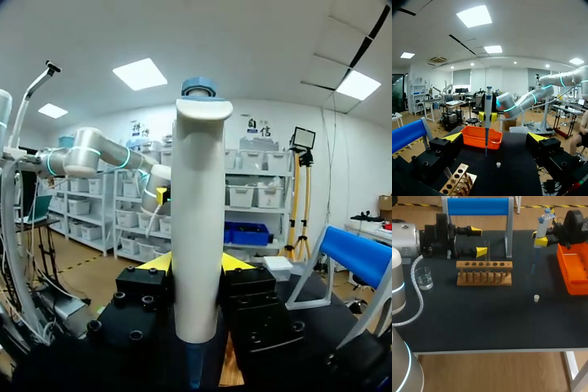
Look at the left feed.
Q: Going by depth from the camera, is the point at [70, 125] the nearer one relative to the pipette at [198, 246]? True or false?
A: False
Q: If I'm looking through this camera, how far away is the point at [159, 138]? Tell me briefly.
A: The camera sees the point at [159, 138] at a depth of 272.3cm.
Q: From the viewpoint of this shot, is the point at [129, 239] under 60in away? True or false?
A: False
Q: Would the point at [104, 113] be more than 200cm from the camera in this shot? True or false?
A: True
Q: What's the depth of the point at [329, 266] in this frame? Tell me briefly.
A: In this image, the depth of the point at [329, 266] is roughly 35.9cm.
